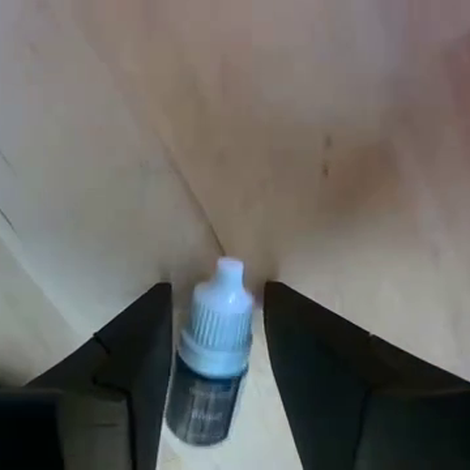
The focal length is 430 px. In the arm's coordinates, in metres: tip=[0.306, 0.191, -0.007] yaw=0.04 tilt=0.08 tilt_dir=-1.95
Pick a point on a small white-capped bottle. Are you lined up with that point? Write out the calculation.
Small white-capped bottle: pixel (209, 353)
Spot straight below the gripper: (229, 304)
Error right in the image ≈ -0.005 m
Error up in the image ≈ -0.007 m
Image right, in the arm's axes = (cos(yaw), sin(yaw)) = (cos(0.04), sin(0.04)) = (0.999, 0.040)
Image up, in the arm's axes = (-sin(yaw), cos(yaw)) = (-0.040, 0.999)
Move = error right · image right + error up · image up = -0.005 · (0.999, 0.040) + (-0.007) · (-0.040, 0.999) = (-0.005, -0.007) m
New position = tip + move = (0.306, 0.191) + (-0.005, -0.007) = (0.301, 0.184) m
Length of the move = √((-0.005)² + (-0.007)²) = 0.009 m
Lined up (within 0.02 m)? 0.009 < 0.02, so yes
